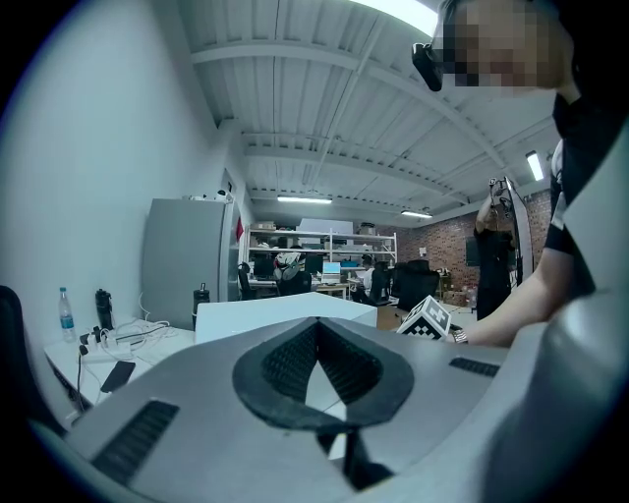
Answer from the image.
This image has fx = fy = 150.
<question>Estimate the distance between the camera and the microwave seen at (x=279, y=315). Report lengths in m.</question>
<answer>Roughly 0.35 metres</answer>
<question>Which is farther out, pixel (x=314, y=211) or pixel (x=306, y=273)?</question>
<answer>Pixel (x=314, y=211)</answer>
<question>Compare pixel (x=275, y=229) with pixel (x=279, y=262): which one is closer to the camera?</question>
<answer>Pixel (x=279, y=262)</answer>
<question>Which is farther out, pixel (x=280, y=136) or pixel (x=385, y=115)?</question>
<answer>Pixel (x=280, y=136)</answer>
<question>i need the depth for pixel (x=301, y=206)
Report lengths in m.</question>
<answer>Roughly 3.97 metres</answer>
